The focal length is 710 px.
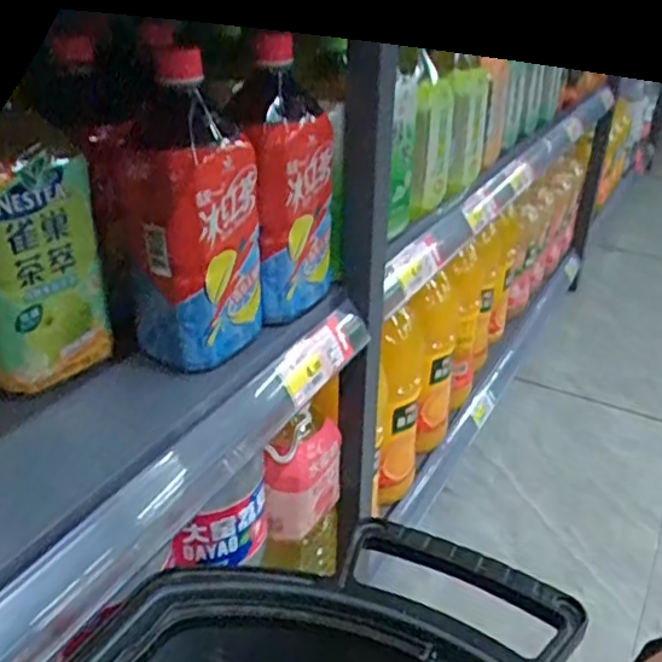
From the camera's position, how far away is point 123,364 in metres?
0.521

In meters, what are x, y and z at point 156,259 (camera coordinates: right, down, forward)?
(-0.118, -0.048, 0.476)

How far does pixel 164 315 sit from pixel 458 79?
1.544 ft

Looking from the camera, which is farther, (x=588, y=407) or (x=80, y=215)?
(x=588, y=407)

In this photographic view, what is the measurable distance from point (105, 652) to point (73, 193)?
29.0cm

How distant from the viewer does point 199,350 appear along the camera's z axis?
0.505 metres

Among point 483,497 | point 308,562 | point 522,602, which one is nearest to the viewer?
point 522,602

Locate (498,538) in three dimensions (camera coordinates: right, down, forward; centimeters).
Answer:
(25.3, 31.3, 106.7)

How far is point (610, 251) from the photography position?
1.883 meters

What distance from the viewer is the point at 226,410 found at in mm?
537

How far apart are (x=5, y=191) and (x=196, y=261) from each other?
122 millimetres

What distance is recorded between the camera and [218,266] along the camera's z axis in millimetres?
487

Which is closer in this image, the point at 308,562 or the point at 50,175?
the point at 50,175

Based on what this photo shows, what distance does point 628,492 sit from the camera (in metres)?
1.149

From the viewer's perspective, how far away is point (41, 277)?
18.01 inches

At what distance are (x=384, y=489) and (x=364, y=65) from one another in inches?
22.27

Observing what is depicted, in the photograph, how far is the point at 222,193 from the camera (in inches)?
18.48

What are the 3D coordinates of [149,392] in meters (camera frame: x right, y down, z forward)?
(-0.132, 0.044, 0.515)

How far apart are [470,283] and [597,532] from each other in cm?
42.2

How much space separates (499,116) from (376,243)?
38.8 cm

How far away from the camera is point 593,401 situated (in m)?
1.330

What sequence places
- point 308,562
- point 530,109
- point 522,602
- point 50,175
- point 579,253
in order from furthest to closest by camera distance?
point 579,253 → point 530,109 → point 308,562 → point 522,602 → point 50,175

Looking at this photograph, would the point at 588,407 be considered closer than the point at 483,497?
No
